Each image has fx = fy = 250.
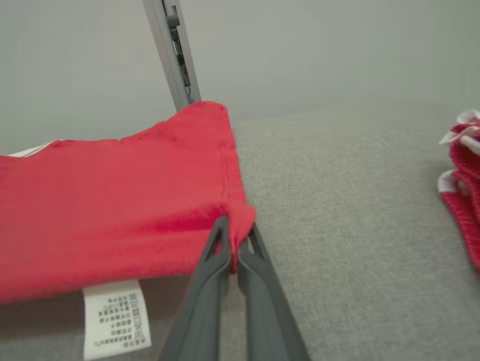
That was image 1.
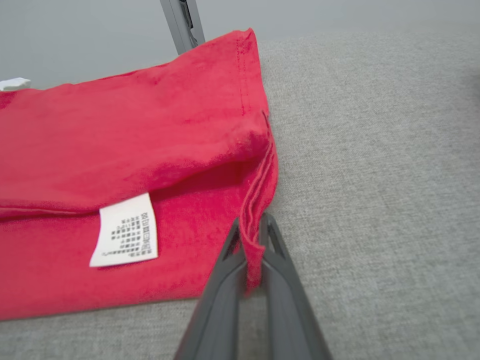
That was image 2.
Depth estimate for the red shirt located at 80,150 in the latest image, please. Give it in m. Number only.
0.158
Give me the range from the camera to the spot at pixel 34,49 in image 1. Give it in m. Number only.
0.517
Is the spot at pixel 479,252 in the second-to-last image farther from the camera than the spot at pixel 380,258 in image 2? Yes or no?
Yes
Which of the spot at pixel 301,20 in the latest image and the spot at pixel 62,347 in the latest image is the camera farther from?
spot at pixel 301,20 in the latest image
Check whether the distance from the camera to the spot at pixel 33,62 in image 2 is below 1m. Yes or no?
Yes
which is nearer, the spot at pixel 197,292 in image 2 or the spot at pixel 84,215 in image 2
spot at pixel 197,292 in image 2
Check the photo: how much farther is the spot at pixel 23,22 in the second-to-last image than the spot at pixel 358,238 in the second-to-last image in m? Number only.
0.321
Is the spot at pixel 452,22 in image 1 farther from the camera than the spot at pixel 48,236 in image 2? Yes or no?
Yes
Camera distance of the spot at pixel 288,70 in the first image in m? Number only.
0.582
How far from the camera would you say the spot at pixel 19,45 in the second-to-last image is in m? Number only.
0.510
